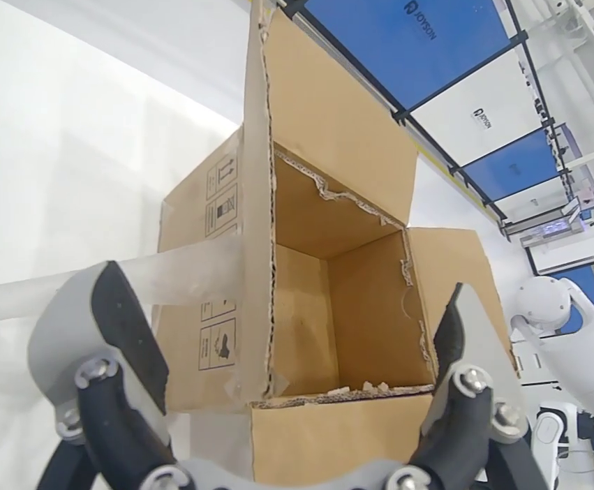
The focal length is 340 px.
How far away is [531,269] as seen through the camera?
20.395ft

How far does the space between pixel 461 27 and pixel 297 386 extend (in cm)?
292.2

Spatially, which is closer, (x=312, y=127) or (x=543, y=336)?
(x=312, y=127)

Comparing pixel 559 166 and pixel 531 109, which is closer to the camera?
pixel 531 109

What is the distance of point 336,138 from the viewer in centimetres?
38.4

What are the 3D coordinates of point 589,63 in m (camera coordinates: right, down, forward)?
(4.685, -2.936, 5.259)

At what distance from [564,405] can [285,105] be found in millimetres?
2455

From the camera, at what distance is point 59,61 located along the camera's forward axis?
14.36 inches

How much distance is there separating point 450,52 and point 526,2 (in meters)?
3.83

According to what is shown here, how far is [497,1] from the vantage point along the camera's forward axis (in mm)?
2291

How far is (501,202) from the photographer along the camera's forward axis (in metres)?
5.09

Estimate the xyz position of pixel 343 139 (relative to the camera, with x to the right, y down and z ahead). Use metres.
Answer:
(0.053, -0.120, 0.394)

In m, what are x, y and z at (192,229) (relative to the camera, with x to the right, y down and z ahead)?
(-0.101, -0.015, 0.321)

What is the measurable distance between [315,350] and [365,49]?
2679 mm

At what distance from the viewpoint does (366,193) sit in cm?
42.7

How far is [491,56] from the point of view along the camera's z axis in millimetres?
2704

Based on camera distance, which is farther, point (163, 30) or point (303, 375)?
point (163, 30)

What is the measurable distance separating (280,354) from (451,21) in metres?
2.85

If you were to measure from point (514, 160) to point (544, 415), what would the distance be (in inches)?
125.78

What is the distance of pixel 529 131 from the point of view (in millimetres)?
3591

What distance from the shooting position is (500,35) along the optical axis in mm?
2537

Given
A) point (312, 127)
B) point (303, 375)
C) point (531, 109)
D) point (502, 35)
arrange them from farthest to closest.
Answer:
1. point (531, 109)
2. point (502, 35)
3. point (303, 375)
4. point (312, 127)

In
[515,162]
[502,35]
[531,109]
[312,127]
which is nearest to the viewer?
[312,127]
